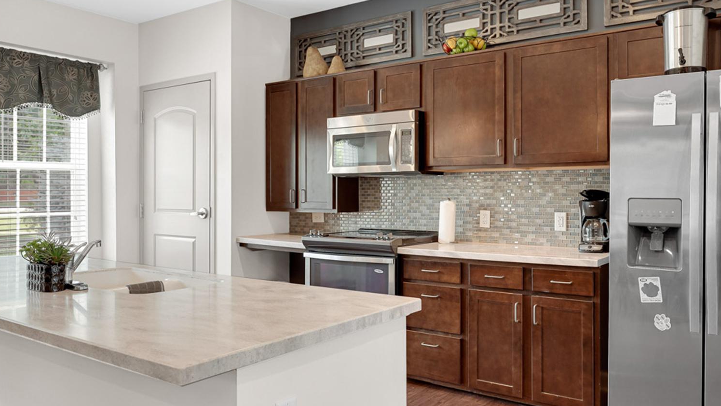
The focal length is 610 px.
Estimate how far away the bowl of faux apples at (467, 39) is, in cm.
403.5
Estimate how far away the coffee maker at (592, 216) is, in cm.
347.7
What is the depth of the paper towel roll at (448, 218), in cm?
416.0
